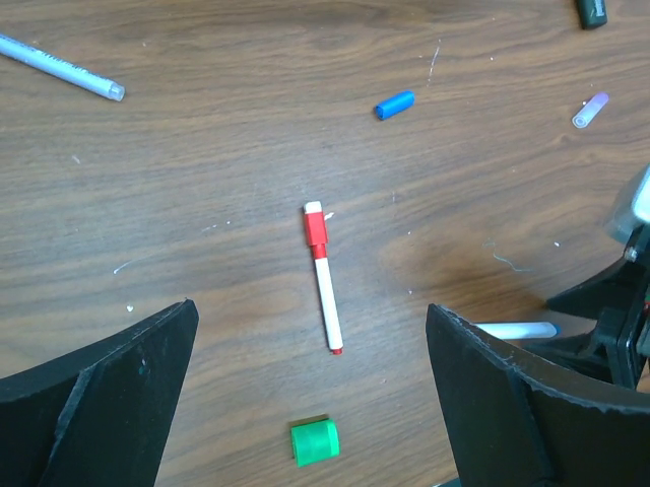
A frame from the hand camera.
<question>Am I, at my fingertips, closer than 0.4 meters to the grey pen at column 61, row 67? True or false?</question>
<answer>True.</answer>
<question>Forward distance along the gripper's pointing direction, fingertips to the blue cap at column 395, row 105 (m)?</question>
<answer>0.207 meters.</answer>
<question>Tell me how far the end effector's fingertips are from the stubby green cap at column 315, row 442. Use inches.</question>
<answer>6.5 inches.</answer>
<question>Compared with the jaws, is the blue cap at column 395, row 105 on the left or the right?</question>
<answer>Right.</answer>
